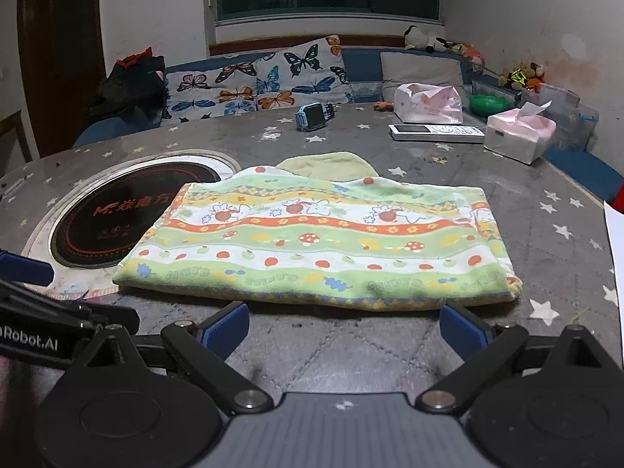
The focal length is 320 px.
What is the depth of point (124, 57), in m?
1.58
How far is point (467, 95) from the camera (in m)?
2.01
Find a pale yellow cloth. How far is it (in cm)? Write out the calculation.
Position in the image: (327, 165)
Edge pixels: (276, 166), (372, 166)
Size in pixels = 372 - 276 = 96 px
Real size ~ 10.8 cm
Depth = focal length * real size / size in pixels = 320 * 10.8 / 96 = 36.0 cm
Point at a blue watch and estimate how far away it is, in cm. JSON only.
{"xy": [312, 113], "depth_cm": 49.5}
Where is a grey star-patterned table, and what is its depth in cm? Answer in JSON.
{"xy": [538, 189], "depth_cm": 35.2}
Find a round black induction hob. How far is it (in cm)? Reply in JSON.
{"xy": [129, 206], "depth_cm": 32.4}
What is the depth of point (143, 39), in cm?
156.6
